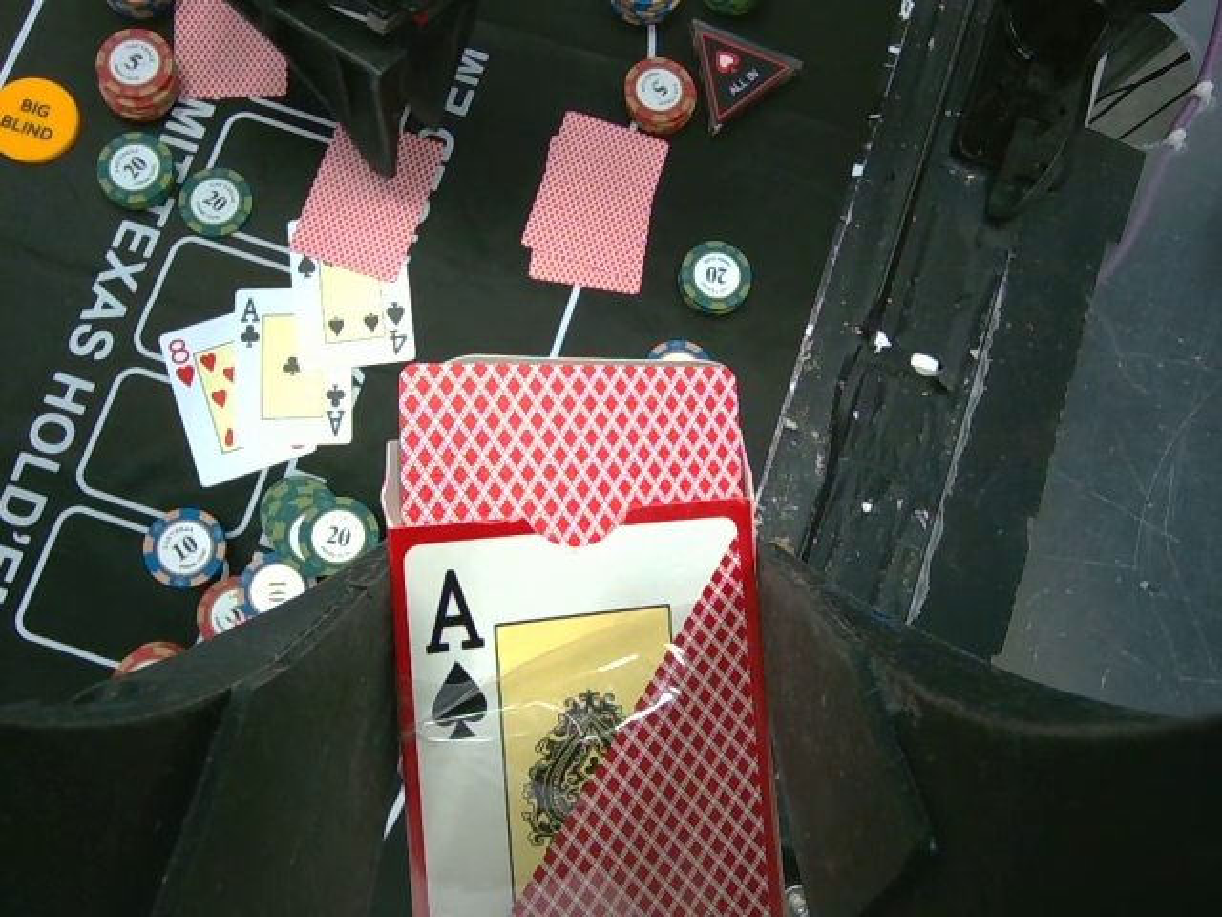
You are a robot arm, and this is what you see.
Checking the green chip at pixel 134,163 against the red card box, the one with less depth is the red card box.
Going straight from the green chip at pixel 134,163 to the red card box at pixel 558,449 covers 39.7 centimetres.
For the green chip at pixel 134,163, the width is 3.9 centimetres.
